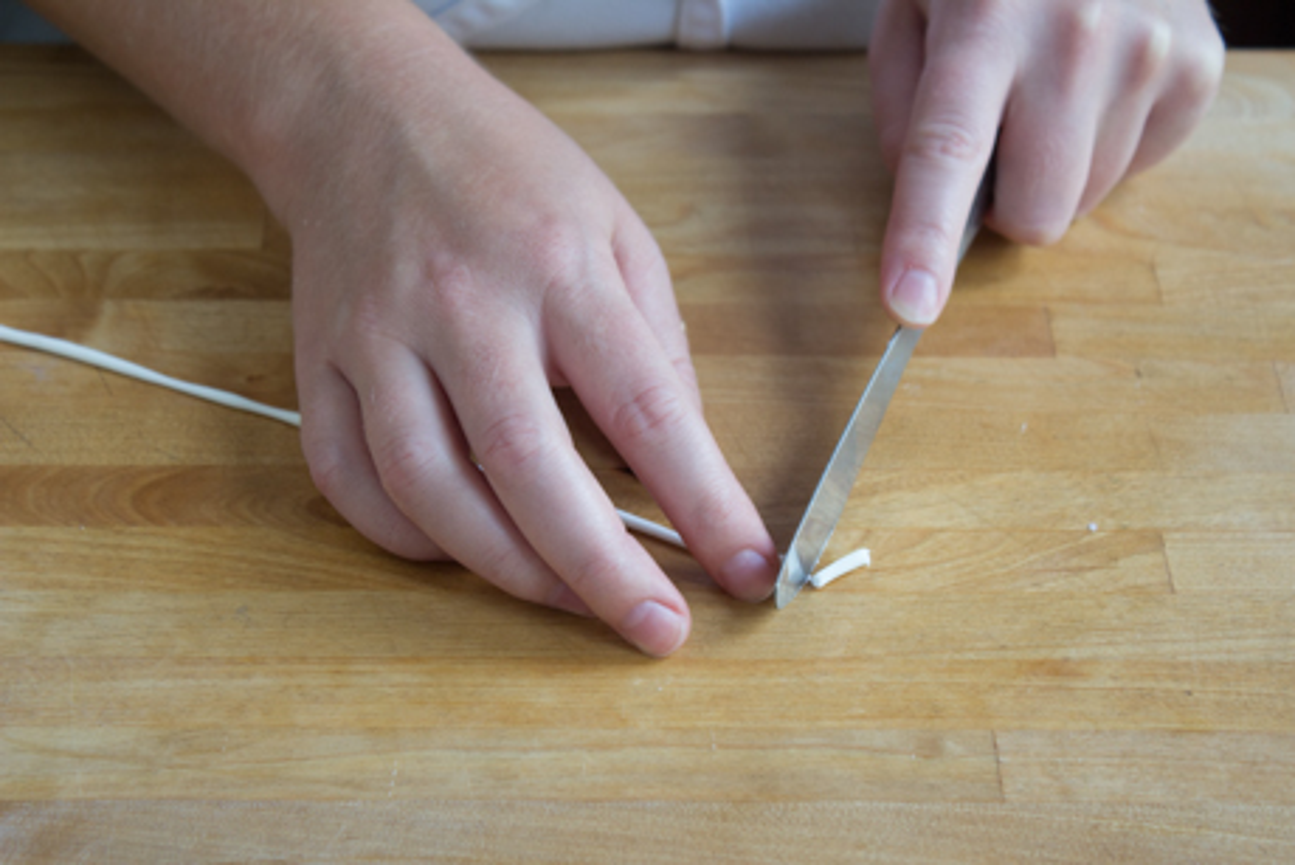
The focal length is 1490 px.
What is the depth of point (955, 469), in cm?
33.8
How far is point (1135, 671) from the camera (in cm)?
31.1
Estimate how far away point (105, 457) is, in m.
0.337
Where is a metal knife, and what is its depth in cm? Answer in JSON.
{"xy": [860, 440], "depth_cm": 33.2}
